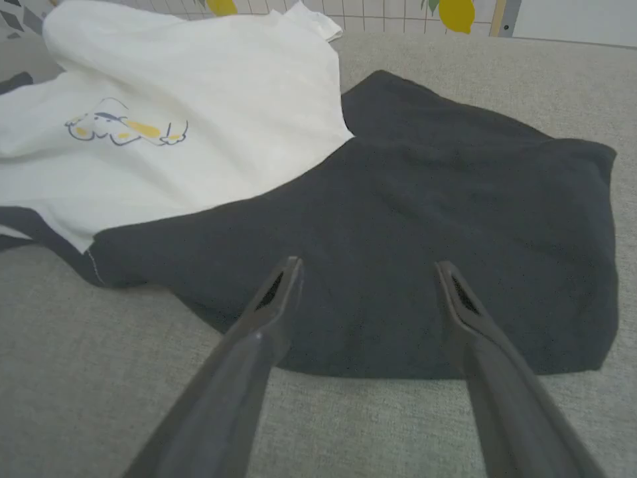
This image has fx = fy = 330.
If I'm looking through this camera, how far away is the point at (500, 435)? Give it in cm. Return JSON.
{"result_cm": 5.7}
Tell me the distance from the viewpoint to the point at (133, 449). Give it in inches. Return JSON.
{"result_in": 5.6}
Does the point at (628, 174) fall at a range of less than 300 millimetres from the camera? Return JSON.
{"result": true}
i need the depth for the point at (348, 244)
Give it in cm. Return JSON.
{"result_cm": 17.2}
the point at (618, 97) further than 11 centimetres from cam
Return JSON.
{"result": true}
